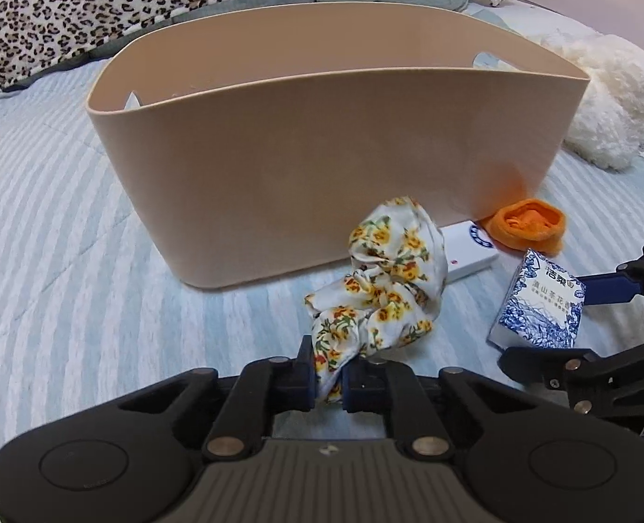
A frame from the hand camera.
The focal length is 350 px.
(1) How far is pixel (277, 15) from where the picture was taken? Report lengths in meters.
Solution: Roughly 0.237 meters from the viewpoint.
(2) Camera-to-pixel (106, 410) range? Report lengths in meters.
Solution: Maybe 0.064 meters.
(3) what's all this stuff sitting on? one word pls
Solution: Bed
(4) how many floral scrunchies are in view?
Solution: There is one floral scrunchie.
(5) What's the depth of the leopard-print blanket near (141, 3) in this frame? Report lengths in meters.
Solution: The depth is 0.460 meters.
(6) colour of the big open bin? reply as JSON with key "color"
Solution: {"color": "beige"}
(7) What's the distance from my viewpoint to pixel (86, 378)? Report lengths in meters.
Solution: It's 0.145 meters away.
